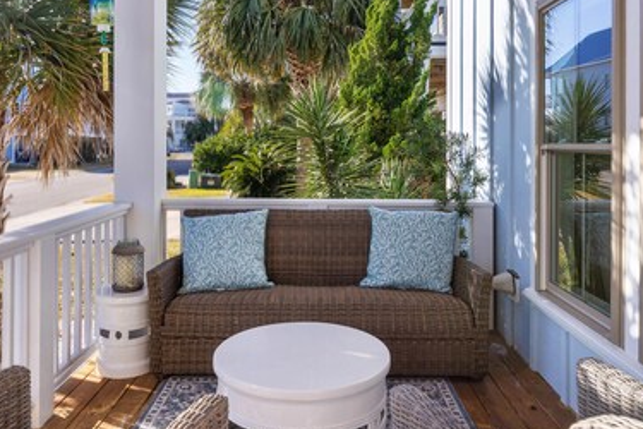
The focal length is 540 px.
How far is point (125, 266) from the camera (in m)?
2.977
